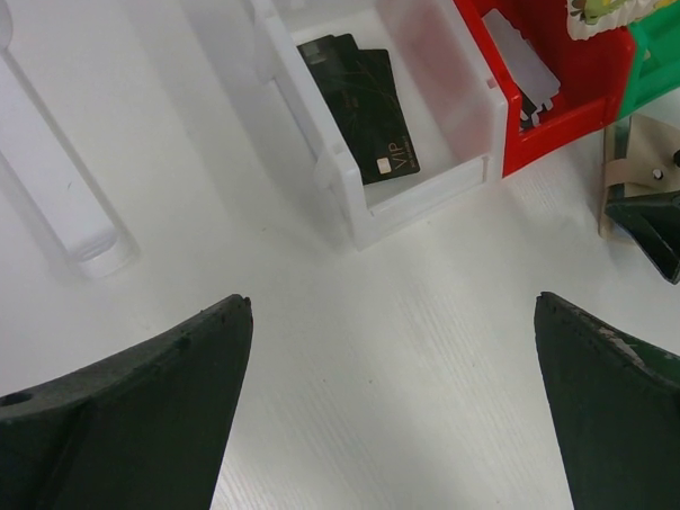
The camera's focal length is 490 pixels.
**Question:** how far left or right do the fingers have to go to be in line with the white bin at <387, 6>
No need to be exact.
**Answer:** Around 3 mm to the left.

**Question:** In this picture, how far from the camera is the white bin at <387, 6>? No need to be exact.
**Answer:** I'd estimate 365 mm.

